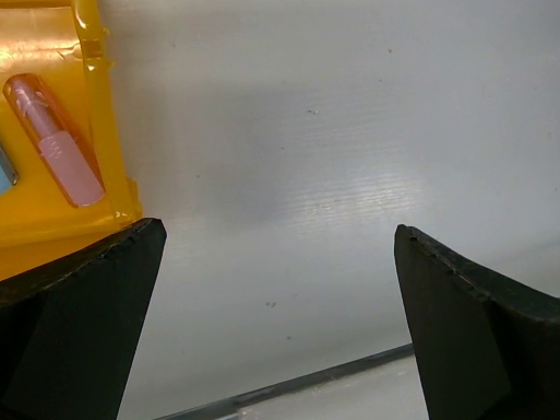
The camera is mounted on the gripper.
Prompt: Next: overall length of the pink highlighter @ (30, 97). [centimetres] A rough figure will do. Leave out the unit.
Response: 8

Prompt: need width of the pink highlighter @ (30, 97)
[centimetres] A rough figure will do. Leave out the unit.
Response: 2

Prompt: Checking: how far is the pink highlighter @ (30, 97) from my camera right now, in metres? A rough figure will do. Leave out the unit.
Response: 0.25

